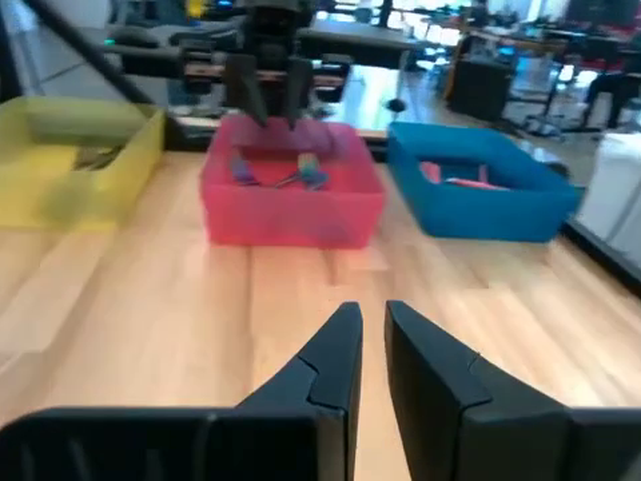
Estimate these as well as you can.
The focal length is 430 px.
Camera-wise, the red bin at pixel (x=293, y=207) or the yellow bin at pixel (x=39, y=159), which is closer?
The red bin
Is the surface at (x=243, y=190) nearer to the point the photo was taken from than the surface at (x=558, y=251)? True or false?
True
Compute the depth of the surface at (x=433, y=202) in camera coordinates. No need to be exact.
475 mm
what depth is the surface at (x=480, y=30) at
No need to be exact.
4380 mm
